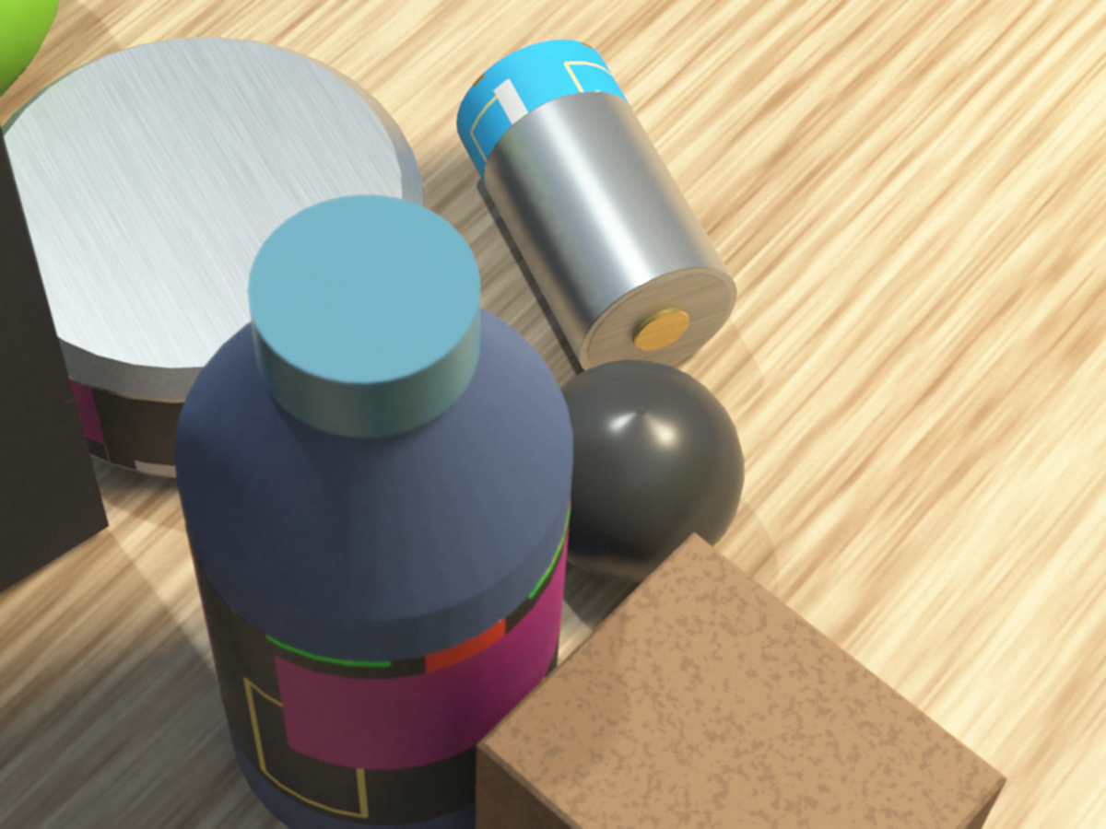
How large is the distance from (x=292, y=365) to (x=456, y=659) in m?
0.060

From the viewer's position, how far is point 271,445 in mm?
297

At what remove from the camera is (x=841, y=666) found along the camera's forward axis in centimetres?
33.3

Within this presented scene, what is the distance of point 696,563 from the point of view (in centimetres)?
34.2

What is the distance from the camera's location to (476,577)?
305mm

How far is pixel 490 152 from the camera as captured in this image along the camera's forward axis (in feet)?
1.417

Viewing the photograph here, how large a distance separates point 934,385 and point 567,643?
9.2 cm

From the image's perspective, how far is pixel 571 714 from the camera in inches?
12.90

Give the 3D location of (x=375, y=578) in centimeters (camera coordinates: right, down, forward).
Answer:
(-2.4, 2.2, 30.1)

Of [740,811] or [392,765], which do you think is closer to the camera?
[740,811]

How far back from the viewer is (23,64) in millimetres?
441

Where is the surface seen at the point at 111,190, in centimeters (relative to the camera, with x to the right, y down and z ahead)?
(-8.1, -4.1, 40.9)

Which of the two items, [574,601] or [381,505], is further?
[574,601]

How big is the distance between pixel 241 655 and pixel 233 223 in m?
0.104

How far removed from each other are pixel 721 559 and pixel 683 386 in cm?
5.2

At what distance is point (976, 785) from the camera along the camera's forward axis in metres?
0.324
